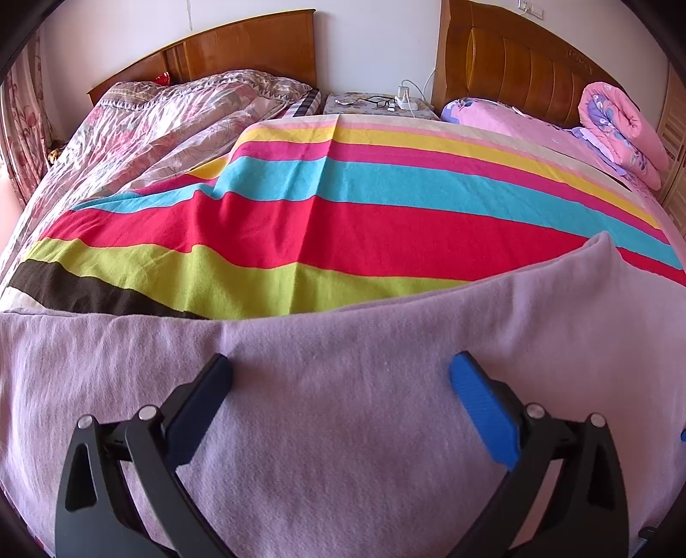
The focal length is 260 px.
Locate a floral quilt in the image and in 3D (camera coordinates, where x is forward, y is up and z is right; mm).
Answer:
(172, 116), at (769, 694, -711)

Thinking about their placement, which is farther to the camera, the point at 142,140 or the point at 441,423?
the point at 142,140

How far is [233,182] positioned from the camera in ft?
0.66

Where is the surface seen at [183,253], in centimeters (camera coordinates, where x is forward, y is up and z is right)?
(16.3, 2.1, -11.3)

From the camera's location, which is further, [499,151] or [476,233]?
[499,151]

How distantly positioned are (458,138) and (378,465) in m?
0.35

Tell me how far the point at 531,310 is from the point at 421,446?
9.2cm

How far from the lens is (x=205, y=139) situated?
2.026 feet

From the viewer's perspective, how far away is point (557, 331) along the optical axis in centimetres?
11.5

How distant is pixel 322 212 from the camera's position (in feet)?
0.60

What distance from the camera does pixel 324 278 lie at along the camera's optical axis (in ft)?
0.48

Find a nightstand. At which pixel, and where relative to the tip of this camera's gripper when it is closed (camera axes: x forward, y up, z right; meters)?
(377, 105), offset (0.835, 0.810, 0.159)

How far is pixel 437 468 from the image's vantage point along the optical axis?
7.9 centimetres

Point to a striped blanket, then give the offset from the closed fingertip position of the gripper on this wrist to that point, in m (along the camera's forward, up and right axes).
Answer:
[326,223], offset (0.046, 0.075, -0.010)

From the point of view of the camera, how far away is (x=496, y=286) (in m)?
0.12

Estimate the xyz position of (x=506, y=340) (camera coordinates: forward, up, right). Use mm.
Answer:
(110, -29, 82)

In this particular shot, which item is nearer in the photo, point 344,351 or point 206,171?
point 344,351

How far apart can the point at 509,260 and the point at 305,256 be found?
140 millimetres

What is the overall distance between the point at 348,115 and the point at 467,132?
0.551 ft

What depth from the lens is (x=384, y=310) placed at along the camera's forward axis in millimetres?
113
